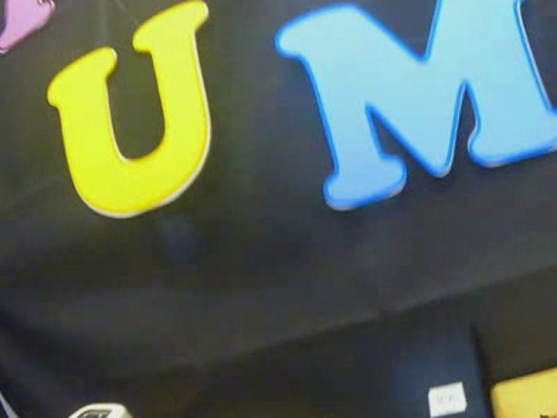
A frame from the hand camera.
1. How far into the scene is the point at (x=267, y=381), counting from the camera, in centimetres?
50.8 cm
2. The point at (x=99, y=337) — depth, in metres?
0.707 m
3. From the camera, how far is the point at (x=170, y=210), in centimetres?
64.4 cm
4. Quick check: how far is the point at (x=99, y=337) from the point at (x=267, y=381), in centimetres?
35.6 cm
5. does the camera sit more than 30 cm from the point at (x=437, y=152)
Yep
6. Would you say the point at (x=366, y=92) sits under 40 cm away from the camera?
Nope
